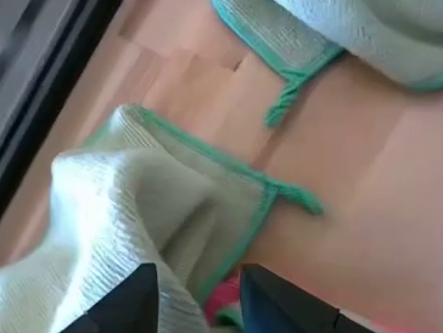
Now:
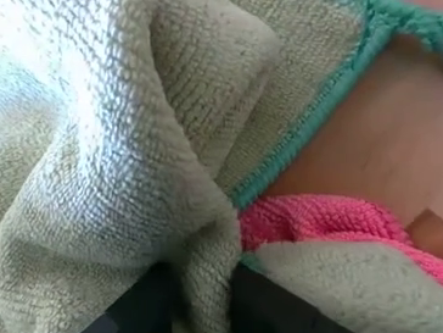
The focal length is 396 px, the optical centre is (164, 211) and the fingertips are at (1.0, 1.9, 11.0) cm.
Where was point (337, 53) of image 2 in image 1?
[255, 203]
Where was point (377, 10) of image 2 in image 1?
[267, 185]
